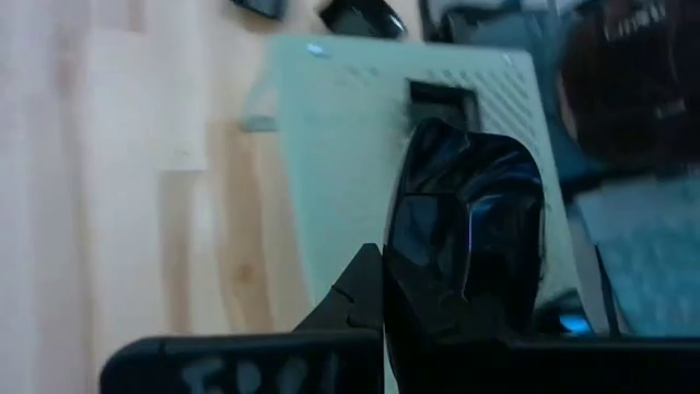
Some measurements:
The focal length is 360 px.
Q1. Compute the norm of the vector from point [539, 100] to point [569, 244]. [mm]
A1. 125 mm

Q2. What is the depth value of point [181, 219]? [mm]
A2. 309 mm

Q3. In this picture, how far from the camera is point [348, 57]? [mm]
A3. 227 mm

Q4. Please compute the straight-line distance between point [348, 57] and point [144, 44]. [mm]
A4. 210 mm

